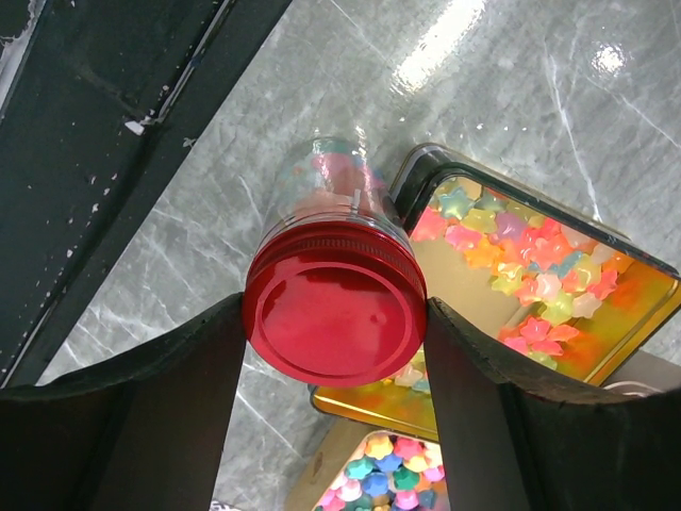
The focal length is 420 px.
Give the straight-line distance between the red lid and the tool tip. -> 1.3 cm
